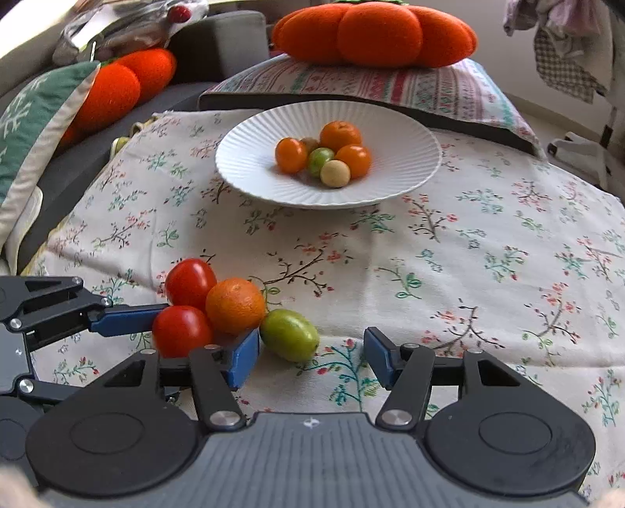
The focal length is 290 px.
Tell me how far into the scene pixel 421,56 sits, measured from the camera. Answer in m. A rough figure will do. 0.32
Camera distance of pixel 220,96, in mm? 410
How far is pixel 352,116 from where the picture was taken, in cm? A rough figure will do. 31
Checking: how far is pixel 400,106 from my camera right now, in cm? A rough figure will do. 33
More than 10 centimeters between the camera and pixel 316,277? yep
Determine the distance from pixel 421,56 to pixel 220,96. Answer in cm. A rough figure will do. 32
